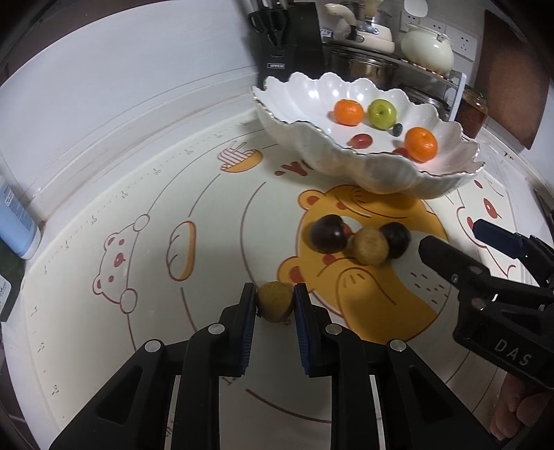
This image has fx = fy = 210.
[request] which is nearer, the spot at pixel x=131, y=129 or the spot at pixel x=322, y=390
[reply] The spot at pixel x=322, y=390.
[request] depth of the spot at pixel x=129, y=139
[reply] Approx. 0.262 meters.
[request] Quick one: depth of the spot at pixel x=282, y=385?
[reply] Approx. 0.100 meters.
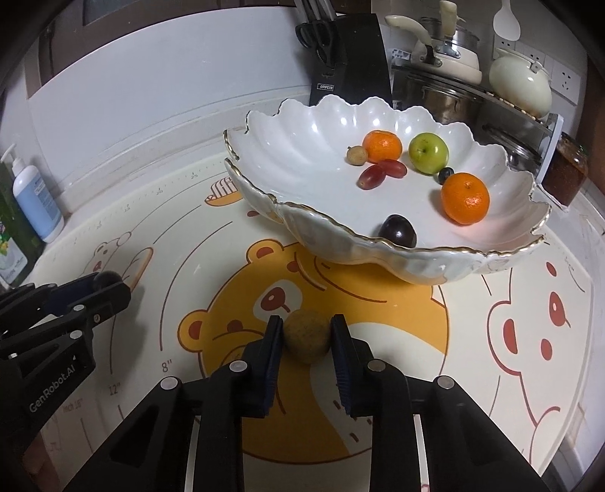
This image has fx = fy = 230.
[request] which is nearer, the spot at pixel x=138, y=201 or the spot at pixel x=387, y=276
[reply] The spot at pixel x=387, y=276.
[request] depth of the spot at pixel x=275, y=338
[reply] Approx. 0.096 meters.
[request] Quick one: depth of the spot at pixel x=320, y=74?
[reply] Approx. 0.320 meters.
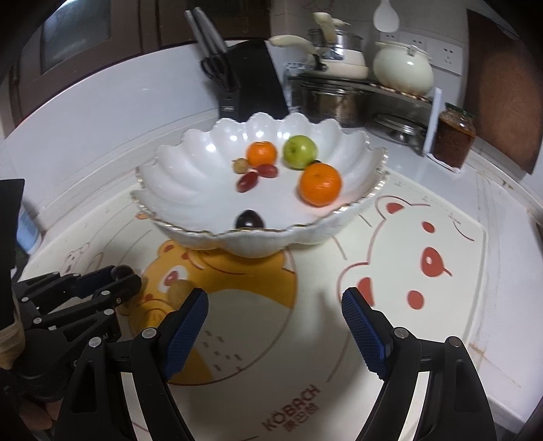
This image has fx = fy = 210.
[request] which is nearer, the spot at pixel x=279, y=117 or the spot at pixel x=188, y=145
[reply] The spot at pixel x=188, y=145.
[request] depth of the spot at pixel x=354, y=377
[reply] Approx. 0.112 meters.
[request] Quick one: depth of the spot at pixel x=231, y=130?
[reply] Approx. 0.308 meters.
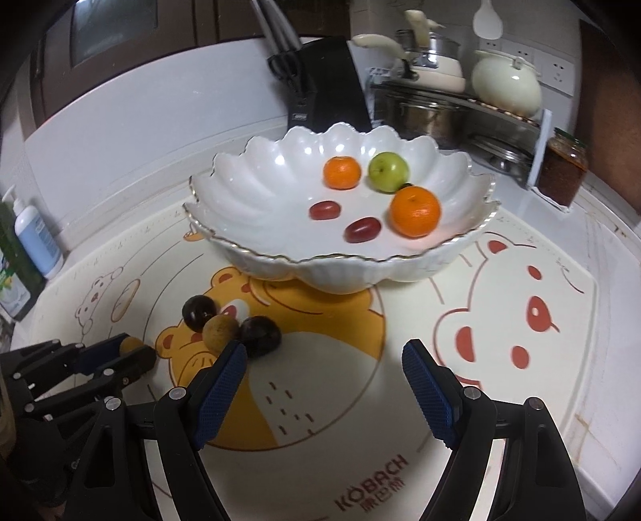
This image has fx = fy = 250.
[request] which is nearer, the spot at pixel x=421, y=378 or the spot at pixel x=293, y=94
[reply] The spot at pixel x=421, y=378.
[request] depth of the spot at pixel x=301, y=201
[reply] Approx. 0.272 meters.
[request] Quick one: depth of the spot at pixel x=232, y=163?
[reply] Approx. 0.252 meters.
